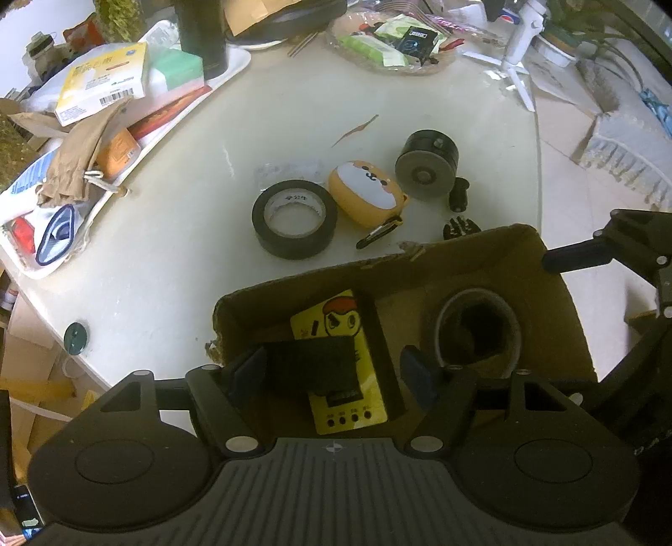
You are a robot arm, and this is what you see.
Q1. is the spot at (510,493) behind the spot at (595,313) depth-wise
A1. No

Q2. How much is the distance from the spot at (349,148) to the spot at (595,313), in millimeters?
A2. That's roughly 1162 mm.

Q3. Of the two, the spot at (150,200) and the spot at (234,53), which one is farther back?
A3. I think the spot at (234,53).

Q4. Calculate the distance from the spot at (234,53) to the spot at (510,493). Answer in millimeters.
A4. The distance is about 543 mm.

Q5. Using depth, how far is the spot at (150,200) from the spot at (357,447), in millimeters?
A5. About 311 mm.

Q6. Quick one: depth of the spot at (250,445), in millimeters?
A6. Its depth is about 61 mm.

